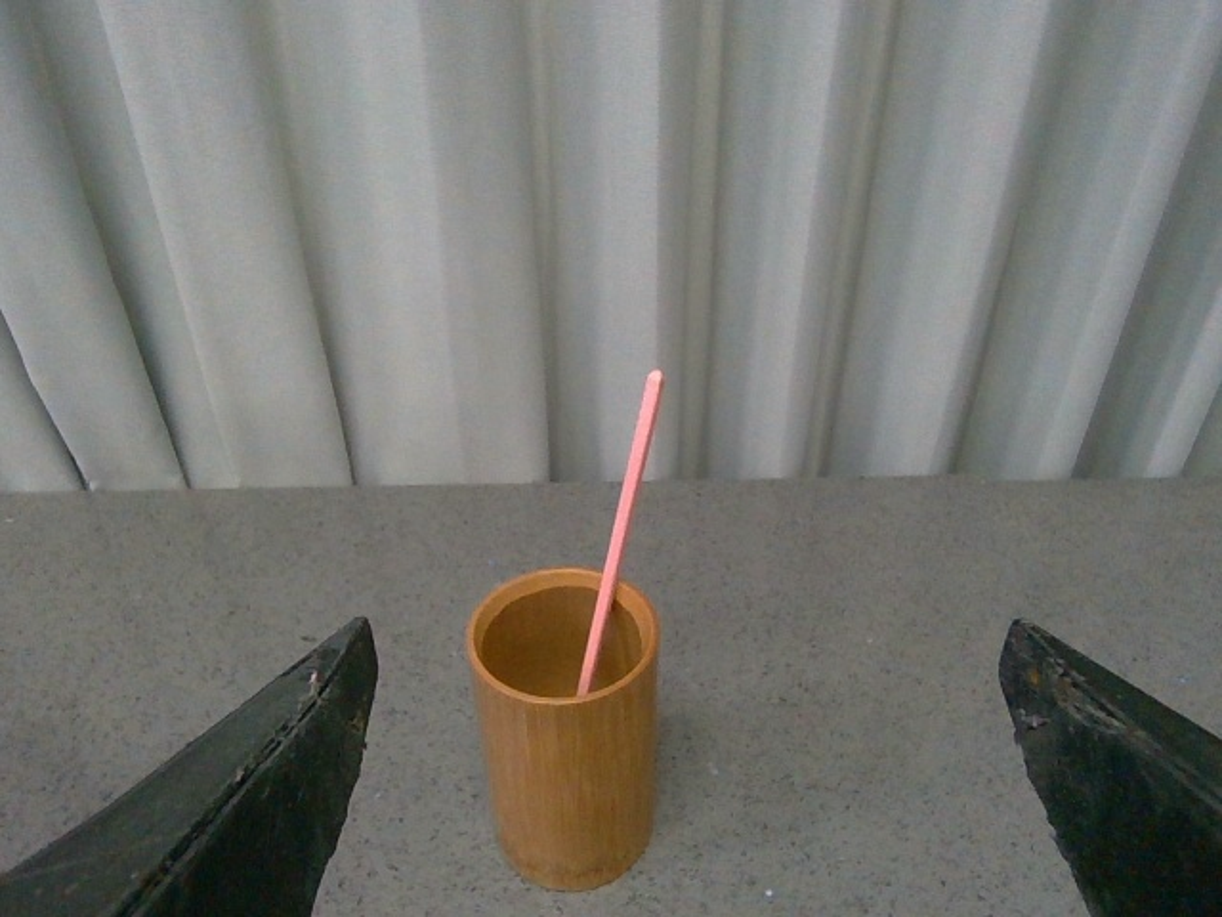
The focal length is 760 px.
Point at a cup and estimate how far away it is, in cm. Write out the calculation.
Position in the image: (566, 755)
Edge pixels: (482, 728), (655, 728)
Span in the image = 655 - 482 = 173 px
True span ≈ 7.2 cm
Depth = focal length · true span / span in the image = 760 · 7.2 / 173 = 31.6 cm
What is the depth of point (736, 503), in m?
0.633
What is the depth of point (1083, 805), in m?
0.084
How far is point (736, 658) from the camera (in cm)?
47.6
